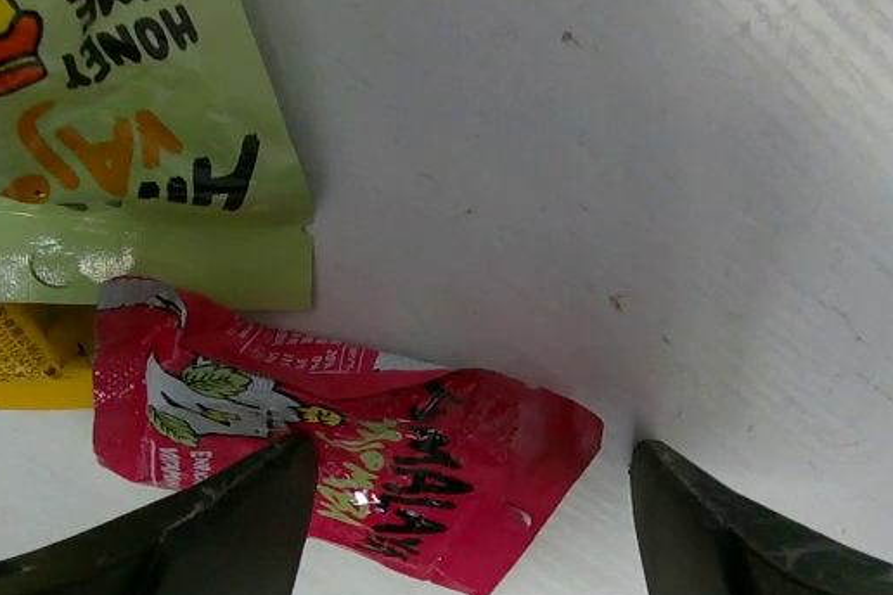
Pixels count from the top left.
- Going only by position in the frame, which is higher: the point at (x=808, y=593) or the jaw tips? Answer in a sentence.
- In the frame, the jaw tips appear higher than the point at (x=808, y=593).
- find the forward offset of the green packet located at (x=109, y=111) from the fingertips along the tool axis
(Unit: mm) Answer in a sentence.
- The approach depth from the fingertips to the green packet located at (x=109, y=111) is about 10 mm.
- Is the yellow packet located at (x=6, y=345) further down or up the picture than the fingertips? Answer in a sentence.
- In the picture, the yellow packet located at (x=6, y=345) appears further up.
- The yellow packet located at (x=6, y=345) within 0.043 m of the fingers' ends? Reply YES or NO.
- NO
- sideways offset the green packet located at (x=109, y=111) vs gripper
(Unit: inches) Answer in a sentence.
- Laterally, the green packet located at (x=109, y=111) lies away from the gripper tips by 2.0 in to the left.
